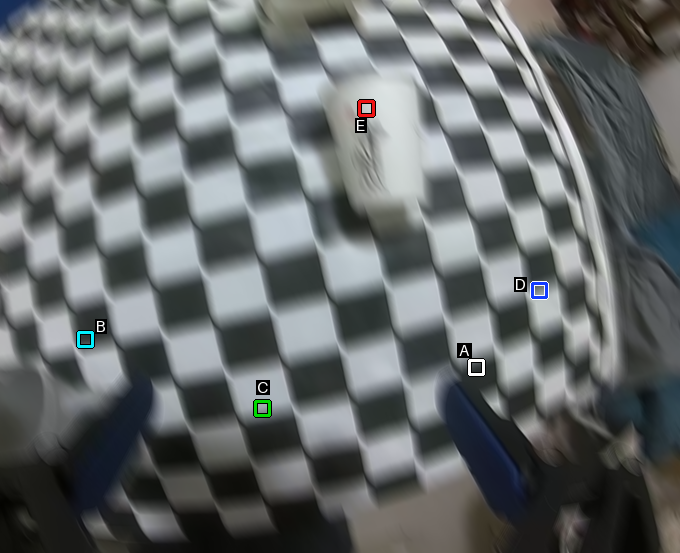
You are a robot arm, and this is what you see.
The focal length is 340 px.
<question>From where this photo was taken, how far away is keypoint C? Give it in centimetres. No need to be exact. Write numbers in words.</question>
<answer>Twenty-five centimetres.</answer>
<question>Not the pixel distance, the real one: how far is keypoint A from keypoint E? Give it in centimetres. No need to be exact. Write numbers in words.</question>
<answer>Twenty-two centimetres.</answer>
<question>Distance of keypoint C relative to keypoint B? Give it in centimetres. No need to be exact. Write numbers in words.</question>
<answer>Sixteen centimetres.</answer>
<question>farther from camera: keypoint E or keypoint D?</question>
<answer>Keypoint D.</answer>
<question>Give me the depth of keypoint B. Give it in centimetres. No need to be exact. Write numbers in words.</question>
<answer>Twenty-three centimetres.</answer>
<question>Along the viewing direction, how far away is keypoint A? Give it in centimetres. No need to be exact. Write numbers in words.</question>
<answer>Twenty-seven centimetres.</answer>
